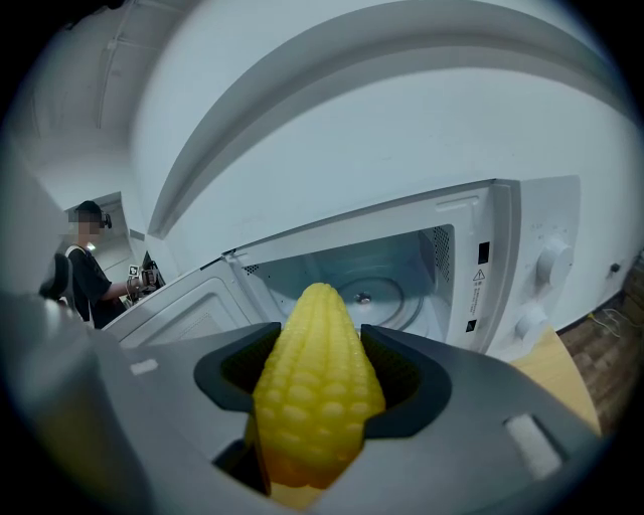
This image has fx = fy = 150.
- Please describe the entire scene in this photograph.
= A gripper with dark jaws holds a yellow ear of corn in front of an open white microwave. To the left, a person wearing a black cap and a dark shirt stands in the background with some equipment in hand. The room has white walls, and a wooden floor is visible on the right.
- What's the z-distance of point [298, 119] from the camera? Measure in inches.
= 16.3
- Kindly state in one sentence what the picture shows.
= The picture shows a gripper holding an ear of corn before a white microwave whose door is open.
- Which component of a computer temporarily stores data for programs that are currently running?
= Random-access memory (RAM).
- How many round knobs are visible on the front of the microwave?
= There are two round knobs on the microwave.
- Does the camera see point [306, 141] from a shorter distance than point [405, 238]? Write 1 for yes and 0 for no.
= 0
